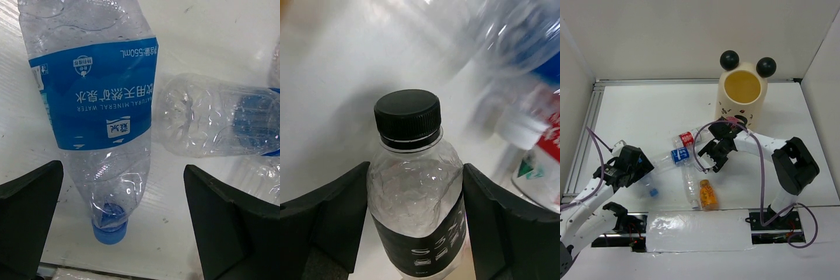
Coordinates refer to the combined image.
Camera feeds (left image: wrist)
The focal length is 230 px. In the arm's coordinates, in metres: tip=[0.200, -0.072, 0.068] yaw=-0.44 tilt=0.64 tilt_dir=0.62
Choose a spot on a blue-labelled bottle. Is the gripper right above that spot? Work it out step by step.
Blue-labelled bottle: pixel (93, 110)
Going straight down, the gripper lands at: (101, 140)
Gap right in the image ≈ -0.015 m
Gap up in the image ≈ 0.037 m
Image right, in the arm's axes = (cos(yaw), sin(yaw)) = (cos(-0.44), sin(-0.44)) = (0.905, -0.426)
Image up, in the arm's axes = (-sin(yaw), cos(yaw)) = (0.426, 0.905)
Move = gap right * image right + gap up * image up = -0.015 * (0.905, -0.426) + 0.037 * (0.426, 0.905) = (0.002, 0.040) m
Goal = tip + move = (0.200, -0.072) + (0.002, 0.040) = (0.202, -0.032) m
Length of the move = sqrt(0.002^2 + 0.040^2) = 0.040 m
Lined up (within 0.02 m)? 0.040 >= 0.02, so no
